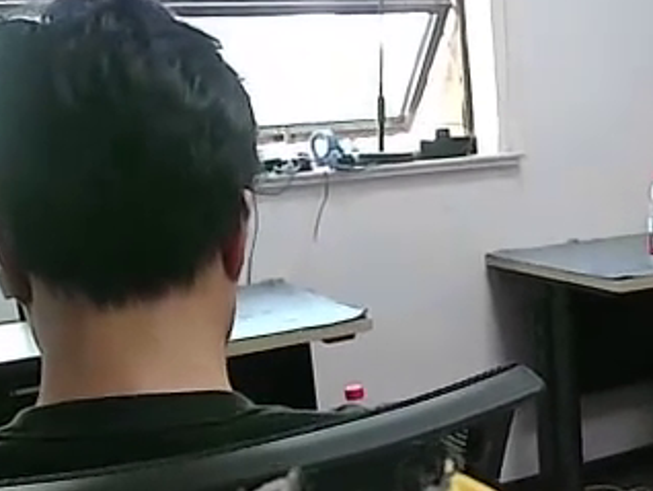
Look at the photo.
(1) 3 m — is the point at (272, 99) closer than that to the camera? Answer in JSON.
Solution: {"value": true}
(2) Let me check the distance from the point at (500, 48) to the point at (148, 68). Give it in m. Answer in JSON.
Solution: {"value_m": 1.72}
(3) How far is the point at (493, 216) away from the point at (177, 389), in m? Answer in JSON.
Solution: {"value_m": 1.72}
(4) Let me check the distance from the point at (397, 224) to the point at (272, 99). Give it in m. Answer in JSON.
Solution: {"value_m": 0.40}
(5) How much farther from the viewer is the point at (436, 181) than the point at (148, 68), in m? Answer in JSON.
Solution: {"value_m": 1.61}
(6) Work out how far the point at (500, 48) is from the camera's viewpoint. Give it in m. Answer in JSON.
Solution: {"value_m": 2.15}
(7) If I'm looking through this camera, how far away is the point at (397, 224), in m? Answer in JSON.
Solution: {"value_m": 2.15}
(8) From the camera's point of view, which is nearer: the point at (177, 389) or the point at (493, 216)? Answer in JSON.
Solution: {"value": "point at (177, 389)"}
